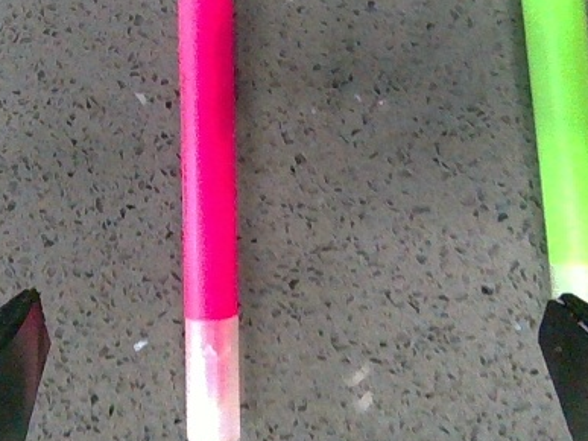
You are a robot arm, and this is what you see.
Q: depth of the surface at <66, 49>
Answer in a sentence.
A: The depth is 18 cm.
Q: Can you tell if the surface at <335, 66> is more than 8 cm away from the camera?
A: yes
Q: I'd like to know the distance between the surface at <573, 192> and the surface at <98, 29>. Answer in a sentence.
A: The distance is about 14 cm.
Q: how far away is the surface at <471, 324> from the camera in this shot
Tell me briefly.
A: Looks like 17 cm.
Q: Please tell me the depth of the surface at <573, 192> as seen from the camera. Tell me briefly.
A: Maybe 16 cm.
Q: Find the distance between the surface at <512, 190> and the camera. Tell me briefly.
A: About 17 cm.
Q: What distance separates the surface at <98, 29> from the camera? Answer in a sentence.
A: It's about 18 cm away.
